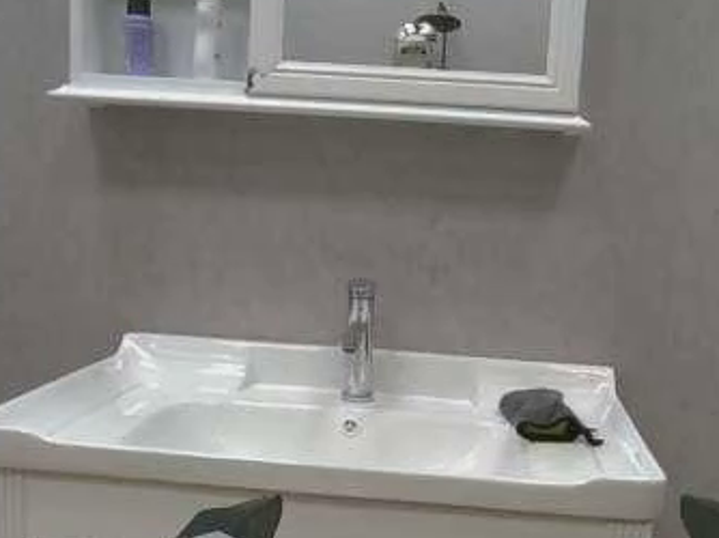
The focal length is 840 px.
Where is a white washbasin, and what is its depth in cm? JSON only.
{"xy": [190, 409], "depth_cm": 121.6}
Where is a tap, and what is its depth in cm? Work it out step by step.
Pixel: (358, 343)
Edges: (357, 401), (360, 278)
Size in pixels = √((360 - 357)² + (401 - 278)²) = 123 px
Physical size ≈ 19.0 cm
Depth = focal length × physical size / size in pixels = 840 × 19.0 / 123 = 129.8 cm
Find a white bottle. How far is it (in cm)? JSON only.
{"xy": [209, 1], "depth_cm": 120.7}
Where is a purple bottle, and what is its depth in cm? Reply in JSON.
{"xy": [138, 31], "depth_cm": 122.9}
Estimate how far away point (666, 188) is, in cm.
128.8
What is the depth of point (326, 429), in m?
1.242
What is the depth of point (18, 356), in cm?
138.4
